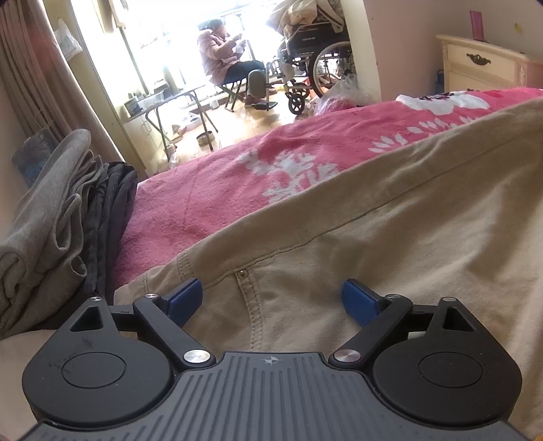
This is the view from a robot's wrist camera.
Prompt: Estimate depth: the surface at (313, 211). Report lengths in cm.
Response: 18

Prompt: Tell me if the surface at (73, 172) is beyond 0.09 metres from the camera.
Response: Yes.

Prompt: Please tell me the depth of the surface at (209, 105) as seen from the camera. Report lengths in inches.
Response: 100

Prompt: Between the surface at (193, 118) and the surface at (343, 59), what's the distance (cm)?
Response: 157

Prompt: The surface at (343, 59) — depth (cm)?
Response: 137

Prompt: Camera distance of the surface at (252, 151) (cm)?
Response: 29

